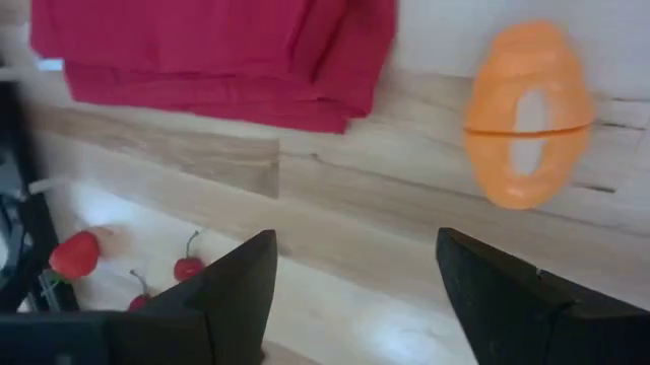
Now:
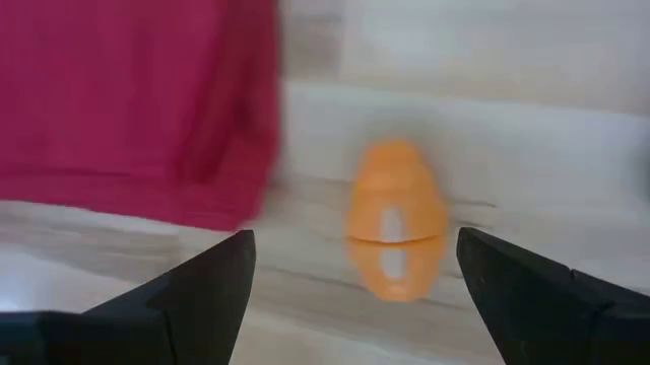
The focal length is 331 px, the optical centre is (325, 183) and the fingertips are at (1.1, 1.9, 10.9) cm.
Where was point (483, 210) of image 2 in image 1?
[643, 109]
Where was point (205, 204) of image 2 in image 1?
[314, 104]
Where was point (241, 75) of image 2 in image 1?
out of view
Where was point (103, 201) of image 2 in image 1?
[205, 104]
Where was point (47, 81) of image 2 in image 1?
out of view
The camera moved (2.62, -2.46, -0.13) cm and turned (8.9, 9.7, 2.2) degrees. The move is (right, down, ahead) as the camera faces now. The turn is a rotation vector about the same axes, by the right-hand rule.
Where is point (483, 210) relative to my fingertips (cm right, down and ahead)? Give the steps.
Same point in image 1: (643, 109)
Lens distortion: small
Corrected for the turn = (643, 109) rotated by (-8.9, -9.7, -2.2) degrees = (543, 158)
Shift in x = 543 - 483 = 60 px
Pixels from centre = 543 - 325 = 218 px
Depth = (focal length * move right - pixels from centre * move ahead) / shift = (331 * 2.62 - 218 * (-0.13)) / 60 = (867.22 - (-28.34)) / 60 = 895.56 / 60 = 14.9 cm
Right of the camera = (x - centre x) * depth / focal length = (483 - 325) * 14.9 / 331 = 7.1 cm
Down from the camera = (y - centre y) * depth / focal length = (210 - 183) * 14.9 / 331 = 1.2 cm
Offset = (right, down, depth) - fingertips = (7.1, 1.2, 14.9) - (1.1, 1.9, 10.9) = (6.0, -0.7, 4.0) cm
Would closing now pinch that exact spot? no
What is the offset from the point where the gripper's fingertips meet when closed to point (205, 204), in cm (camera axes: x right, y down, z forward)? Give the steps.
Same point in image 1: (314, 104)
Lens distortion: small
Corrected for the turn = (314, 104) rotated by (-8.9, -9.7, -2.2) degrees = (256, 157)
Shift in x = 256 - 205 = 51 px
Pixels from centre = 256 - 325 = -69 px
Depth = (focal length * move right - pixels from centre * move ahead) / shift = (331 * 2.62 - (-69) * (-0.13)) / 51 = (867.22 - 8.97) / 51 = 858.25 / 51 = 16.8 cm
Right of the camera = (x - centre x) * depth / focal length = (205 - 325) * 16.8 / 331 = -6.1 cm
Down from the camera = (y - centre y) * depth / focal length = (204 - 183) * 16.8 / 331 = 1.1 cm
Offset = (right, down, depth) - fingertips = (-6.1, 1.1, 16.8) - (1.1, 1.9, 10.9) = (-7.2, -0.8, 5.9) cm
Would closing now pinch that exact spot? no
